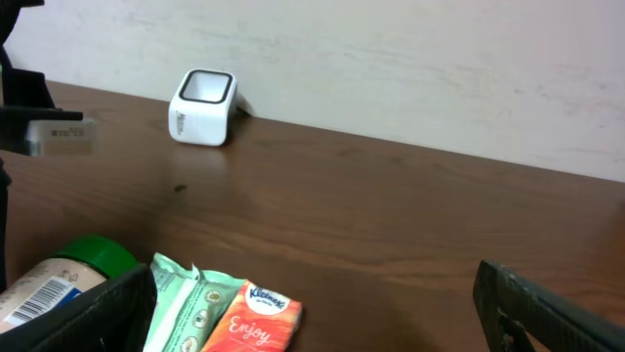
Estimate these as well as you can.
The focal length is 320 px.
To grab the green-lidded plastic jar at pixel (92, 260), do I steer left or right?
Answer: left
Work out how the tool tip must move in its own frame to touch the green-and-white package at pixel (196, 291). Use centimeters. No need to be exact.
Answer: 9 to the left; 11 down; 11 forward
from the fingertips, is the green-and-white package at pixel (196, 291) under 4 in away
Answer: no
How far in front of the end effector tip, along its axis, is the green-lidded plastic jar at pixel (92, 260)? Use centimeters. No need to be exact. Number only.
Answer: 10
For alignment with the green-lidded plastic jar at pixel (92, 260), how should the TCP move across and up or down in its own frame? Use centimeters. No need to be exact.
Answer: 15 to the left; 8 down
